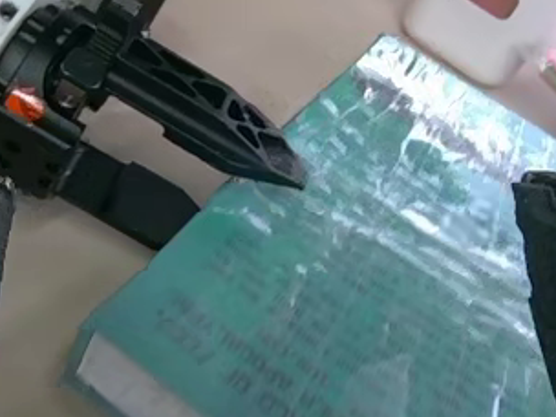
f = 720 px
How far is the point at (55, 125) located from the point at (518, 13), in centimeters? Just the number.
29.5

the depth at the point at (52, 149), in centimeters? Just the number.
23.2

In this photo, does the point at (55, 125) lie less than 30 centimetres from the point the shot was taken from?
yes

